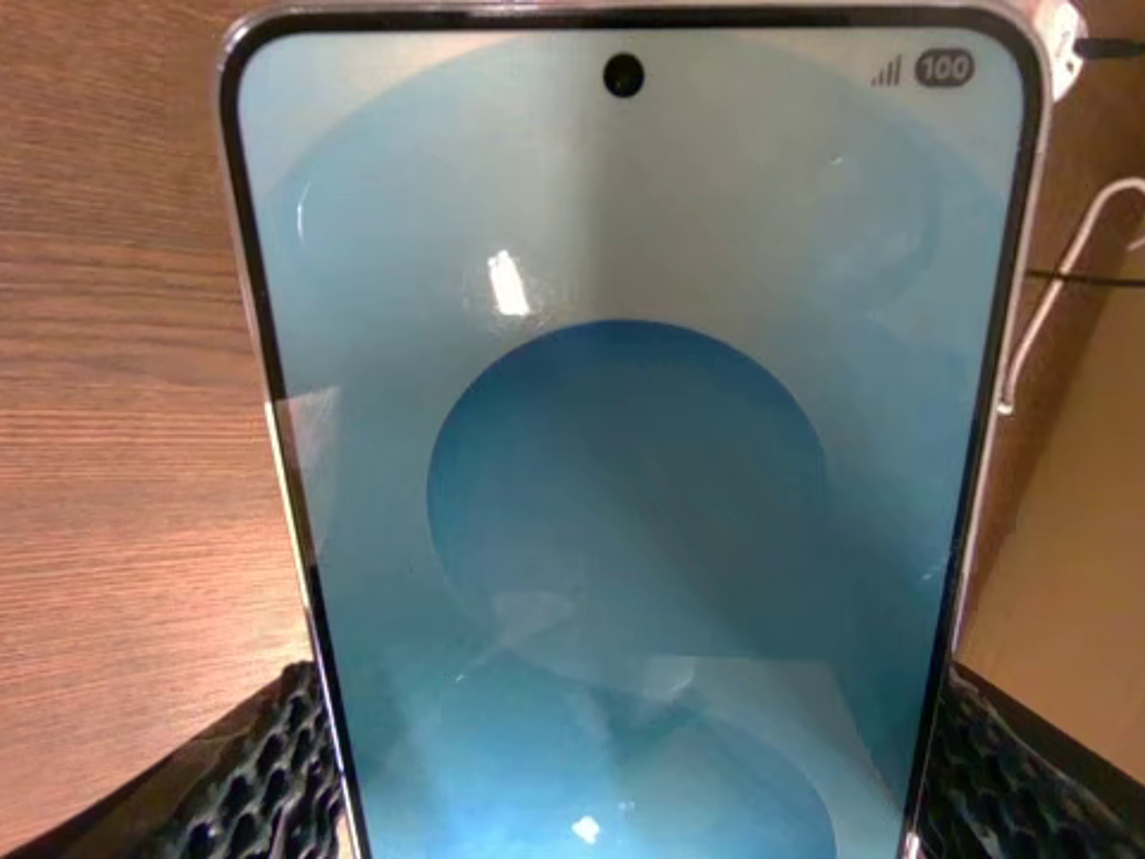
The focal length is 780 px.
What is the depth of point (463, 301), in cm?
7.2
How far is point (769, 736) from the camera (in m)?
0.089
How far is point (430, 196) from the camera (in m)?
0.069
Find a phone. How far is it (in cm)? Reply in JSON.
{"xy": [630, 227], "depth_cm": 7.0}
